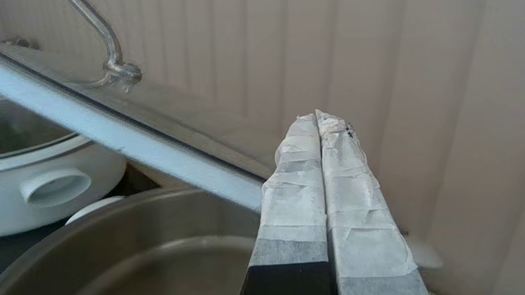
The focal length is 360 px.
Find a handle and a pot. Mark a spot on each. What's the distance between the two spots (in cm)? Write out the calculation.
Handle: at (61, 184), depth ≈ 48.7 cm
Pot: at (142, 266), depth ≈ 40.3 cm
Gap across the image ≈ 17.0 cm
Depth gap = 48.7 − 40.3 = 8.4 cm
Distance = √(gap across the image² + depth gap²) = √(17.0² + 8.4²) = 19.0 cm
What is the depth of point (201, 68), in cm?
57.4
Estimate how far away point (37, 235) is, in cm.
48.7
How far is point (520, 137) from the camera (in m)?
0.29
